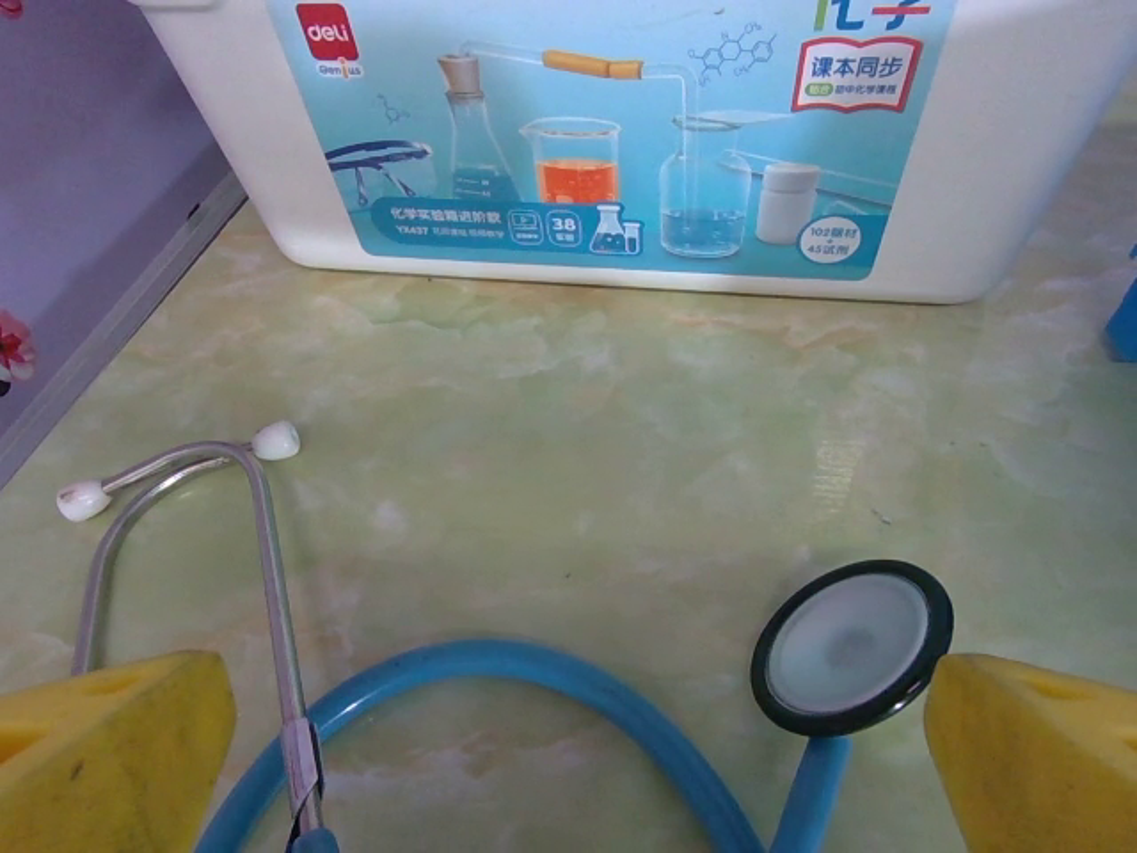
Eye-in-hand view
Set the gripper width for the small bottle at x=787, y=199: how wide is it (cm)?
1.7 cm
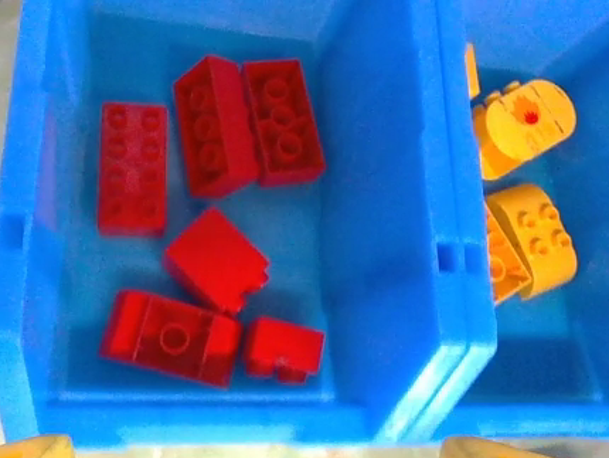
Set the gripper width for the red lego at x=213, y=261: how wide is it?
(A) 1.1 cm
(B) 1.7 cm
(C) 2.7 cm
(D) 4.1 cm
D
